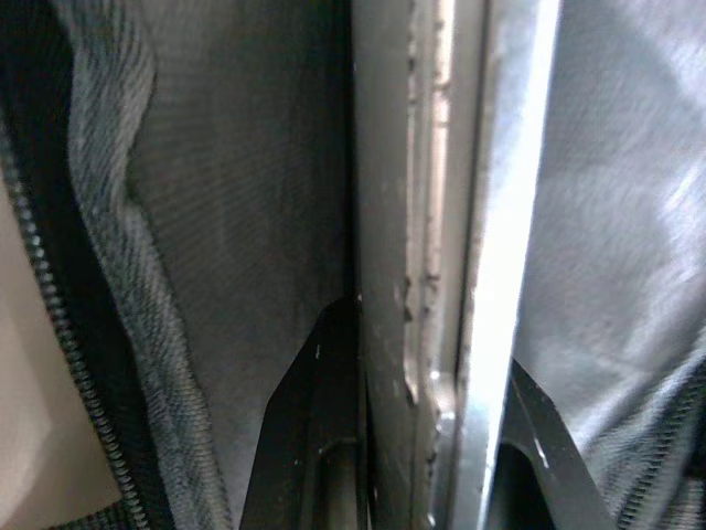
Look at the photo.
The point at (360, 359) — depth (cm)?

About 7.0 centimetres.

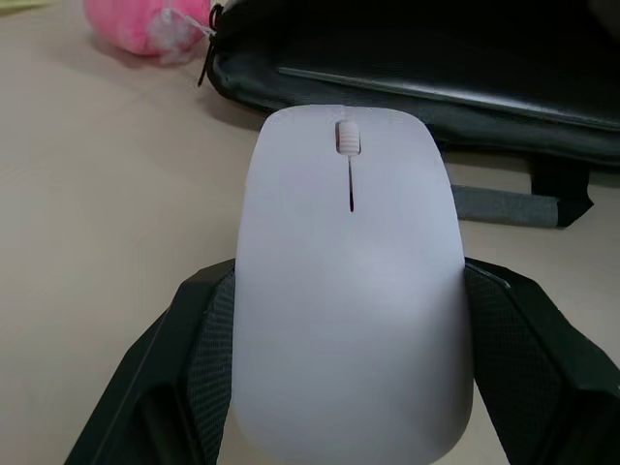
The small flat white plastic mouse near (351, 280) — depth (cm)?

About 8.4 centimetres.

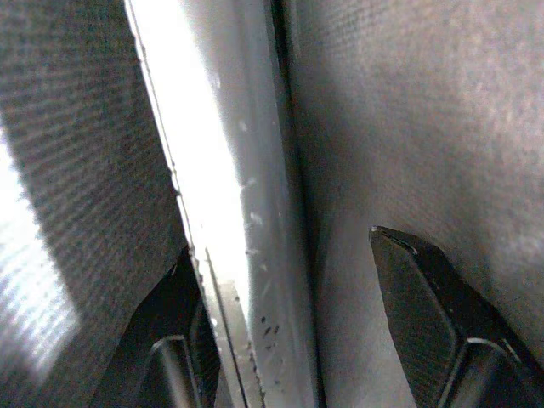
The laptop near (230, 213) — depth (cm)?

About 6.1 centimetres.

